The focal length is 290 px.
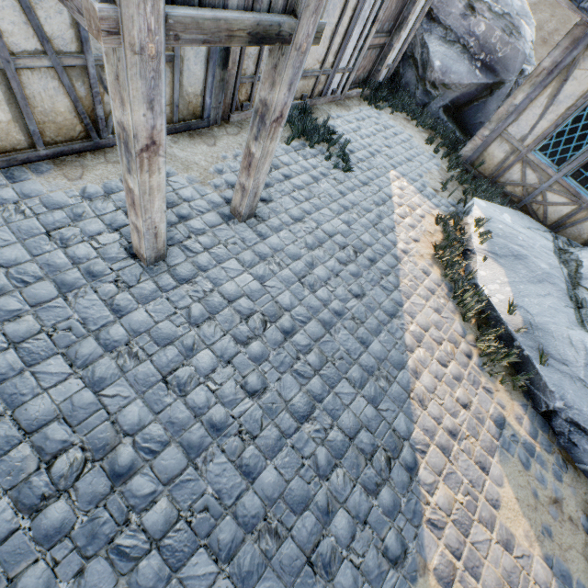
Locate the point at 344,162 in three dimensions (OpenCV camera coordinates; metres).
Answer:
(0.99, -2.57, 5.73)

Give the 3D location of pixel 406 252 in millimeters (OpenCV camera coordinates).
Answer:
(1935, -719, 5055)

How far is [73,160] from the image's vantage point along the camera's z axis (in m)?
3.64

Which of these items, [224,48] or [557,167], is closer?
[224,48]

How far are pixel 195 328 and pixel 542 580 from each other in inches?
178

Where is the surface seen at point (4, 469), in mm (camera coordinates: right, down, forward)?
(-2103, 1270, 2133)

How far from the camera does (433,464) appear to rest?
10.8 ft

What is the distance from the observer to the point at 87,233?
3.23 meters

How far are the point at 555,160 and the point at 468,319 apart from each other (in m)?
4.74

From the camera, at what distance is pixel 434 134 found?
809 cm

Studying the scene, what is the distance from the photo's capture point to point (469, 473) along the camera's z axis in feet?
11.2

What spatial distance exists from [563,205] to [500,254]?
2811 mm

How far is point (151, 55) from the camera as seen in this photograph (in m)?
1.71

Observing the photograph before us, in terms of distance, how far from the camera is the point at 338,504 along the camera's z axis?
9.09 ft

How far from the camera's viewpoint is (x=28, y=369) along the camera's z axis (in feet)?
8.08

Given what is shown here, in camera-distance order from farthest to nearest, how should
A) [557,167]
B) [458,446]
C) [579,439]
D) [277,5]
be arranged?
[557,167], [579,439], [458,446], [277,5]

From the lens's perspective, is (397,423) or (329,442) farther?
(397,423)

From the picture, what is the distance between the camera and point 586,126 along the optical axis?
583 cm

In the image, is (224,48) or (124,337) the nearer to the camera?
(124,337)

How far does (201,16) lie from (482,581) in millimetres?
5198

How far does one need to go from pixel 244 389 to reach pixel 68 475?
149 cm

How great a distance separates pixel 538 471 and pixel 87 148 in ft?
23.2

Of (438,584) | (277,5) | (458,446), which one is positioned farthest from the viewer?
(458,446)
